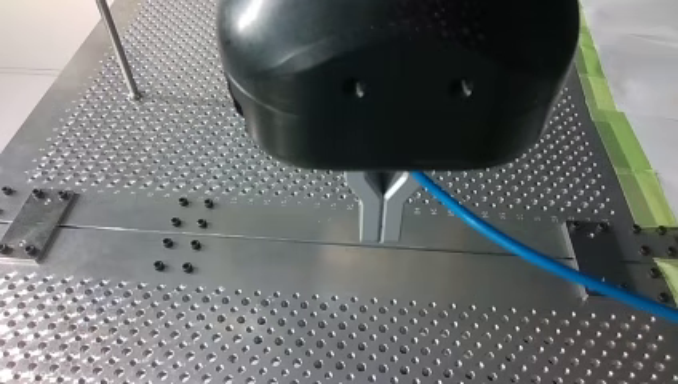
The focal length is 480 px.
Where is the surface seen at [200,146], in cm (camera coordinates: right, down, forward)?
(-18.9, -8.0, 64.0)

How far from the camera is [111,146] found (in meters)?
0.64

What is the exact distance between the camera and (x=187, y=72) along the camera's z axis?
0.74 meters

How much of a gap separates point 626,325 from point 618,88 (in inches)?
16.39

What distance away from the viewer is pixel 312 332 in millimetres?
476

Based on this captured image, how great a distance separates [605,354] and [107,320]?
48.3 cm

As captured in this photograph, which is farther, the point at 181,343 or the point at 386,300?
the point at 386,300

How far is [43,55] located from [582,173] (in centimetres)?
188.5

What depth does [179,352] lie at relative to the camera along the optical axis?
0.46m

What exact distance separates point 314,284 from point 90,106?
43.3 centimetres

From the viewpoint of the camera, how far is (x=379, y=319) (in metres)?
0.48

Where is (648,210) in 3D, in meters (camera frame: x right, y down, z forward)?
(0.364, 0.004, 0.584)

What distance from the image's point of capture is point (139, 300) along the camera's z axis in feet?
1.61

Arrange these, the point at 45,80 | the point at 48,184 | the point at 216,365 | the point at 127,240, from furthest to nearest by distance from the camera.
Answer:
the point at 45,80 → the point at 48,184 → the point at 127,240 → the point at 216,365

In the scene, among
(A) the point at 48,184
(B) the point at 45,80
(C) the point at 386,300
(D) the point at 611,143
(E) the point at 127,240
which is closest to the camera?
(C) the point at 386,300

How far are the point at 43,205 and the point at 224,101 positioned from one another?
0.27 m

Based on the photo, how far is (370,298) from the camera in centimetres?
49.9

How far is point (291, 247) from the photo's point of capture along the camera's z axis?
21.20 inches

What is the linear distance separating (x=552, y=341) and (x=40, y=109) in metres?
0.71

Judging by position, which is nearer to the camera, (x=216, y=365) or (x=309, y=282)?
(x=216, y=365)

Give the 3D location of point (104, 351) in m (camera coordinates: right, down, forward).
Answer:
(-0.226, 0.136, 0.461)

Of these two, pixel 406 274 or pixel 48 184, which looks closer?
pixel 406 274

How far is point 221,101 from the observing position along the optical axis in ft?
2.30
